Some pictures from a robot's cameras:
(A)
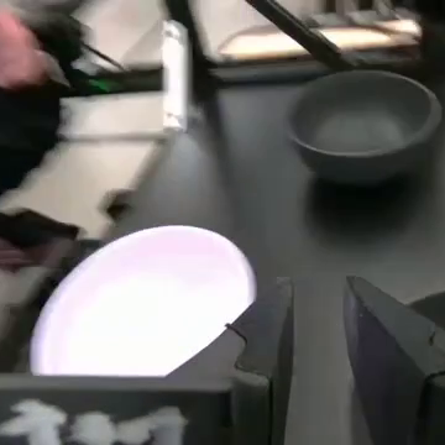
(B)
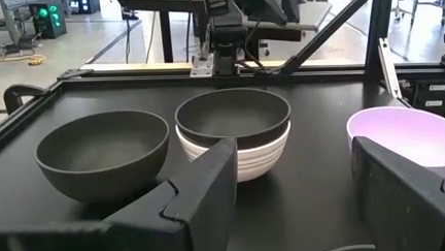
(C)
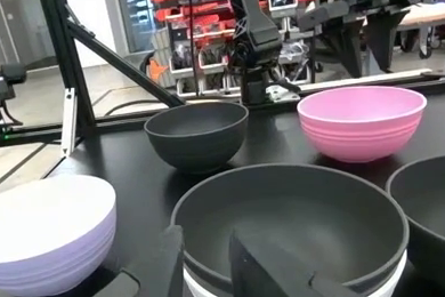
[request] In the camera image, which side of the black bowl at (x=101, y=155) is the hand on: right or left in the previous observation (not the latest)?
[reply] right
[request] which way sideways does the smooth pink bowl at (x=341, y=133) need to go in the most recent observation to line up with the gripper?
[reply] left
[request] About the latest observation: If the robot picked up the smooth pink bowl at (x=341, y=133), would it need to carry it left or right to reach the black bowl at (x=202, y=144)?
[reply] left
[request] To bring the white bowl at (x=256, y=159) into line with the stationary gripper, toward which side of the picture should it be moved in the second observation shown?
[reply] right
